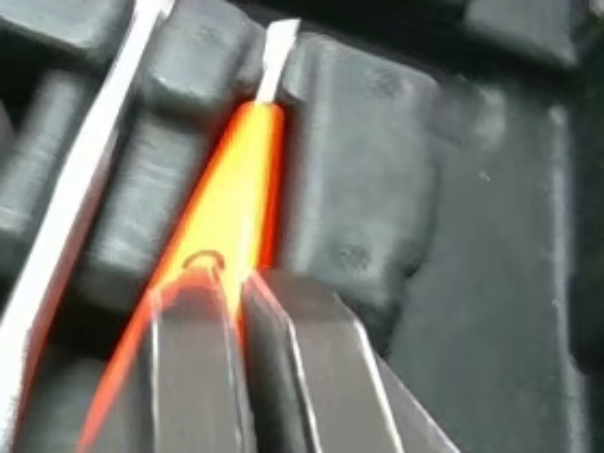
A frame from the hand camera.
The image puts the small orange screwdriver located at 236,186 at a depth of 112 millimeters.
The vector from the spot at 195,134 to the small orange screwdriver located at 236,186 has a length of 11 millimeters.
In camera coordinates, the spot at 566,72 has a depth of 157 millimeters.
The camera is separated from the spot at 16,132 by 114 millimeters.
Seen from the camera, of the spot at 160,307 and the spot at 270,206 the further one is the spot at 270,206.
